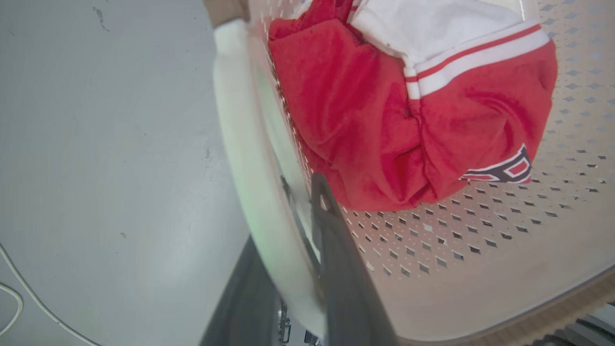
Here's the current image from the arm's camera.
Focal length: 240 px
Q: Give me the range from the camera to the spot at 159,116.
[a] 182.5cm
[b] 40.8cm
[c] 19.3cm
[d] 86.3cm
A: [b] 40.8cm
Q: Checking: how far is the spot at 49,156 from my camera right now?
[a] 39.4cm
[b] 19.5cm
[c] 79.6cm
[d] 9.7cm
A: [a] 39.4cm
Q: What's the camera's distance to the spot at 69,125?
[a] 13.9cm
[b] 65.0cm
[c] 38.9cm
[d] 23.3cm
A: [c] 38.9cm
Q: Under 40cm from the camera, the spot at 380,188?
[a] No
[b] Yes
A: [b] Yes
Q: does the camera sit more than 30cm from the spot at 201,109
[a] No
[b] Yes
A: [b] Yes
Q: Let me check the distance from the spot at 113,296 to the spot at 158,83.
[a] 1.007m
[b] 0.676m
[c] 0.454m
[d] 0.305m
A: [c] 0.454m
